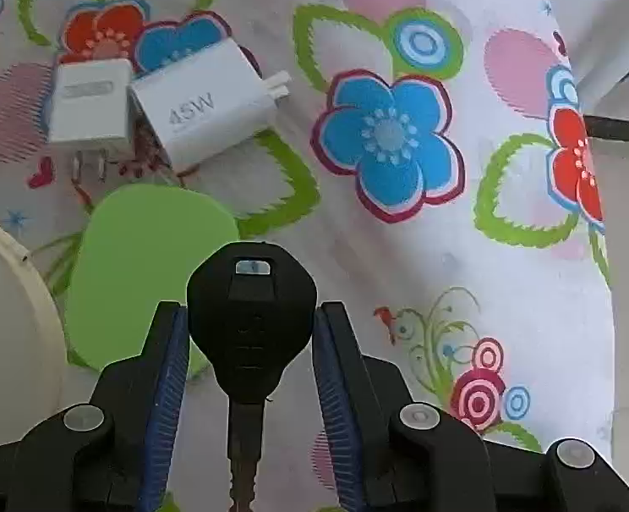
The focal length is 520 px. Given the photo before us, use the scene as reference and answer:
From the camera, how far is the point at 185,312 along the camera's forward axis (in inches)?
4.64

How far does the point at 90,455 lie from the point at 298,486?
0.160 metres

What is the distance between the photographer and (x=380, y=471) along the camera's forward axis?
7.7 cm

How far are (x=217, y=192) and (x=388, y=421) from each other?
0.582 feet

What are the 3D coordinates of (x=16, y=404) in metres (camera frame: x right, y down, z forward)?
(-0.068, 0.037, 0.105)

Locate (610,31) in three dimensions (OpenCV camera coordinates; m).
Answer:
(0.522, -0.357, 0.728)

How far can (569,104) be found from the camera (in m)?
0.277

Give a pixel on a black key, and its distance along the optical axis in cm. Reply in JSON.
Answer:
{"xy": [248, 328], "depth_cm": 12.0}

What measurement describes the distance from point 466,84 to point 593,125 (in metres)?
1.022

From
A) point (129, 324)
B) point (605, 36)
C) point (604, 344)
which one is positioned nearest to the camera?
point (129, 324)

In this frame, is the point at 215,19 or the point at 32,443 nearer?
the point at 32,443

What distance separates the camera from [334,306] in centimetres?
12.0

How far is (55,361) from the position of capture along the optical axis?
0.109 metres

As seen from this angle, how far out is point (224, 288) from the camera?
0.121 meters

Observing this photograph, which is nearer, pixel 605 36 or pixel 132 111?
pixel 132 111

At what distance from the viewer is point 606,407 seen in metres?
0.235

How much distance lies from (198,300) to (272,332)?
0.74 inches

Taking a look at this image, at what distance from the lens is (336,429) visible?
0.306 ft
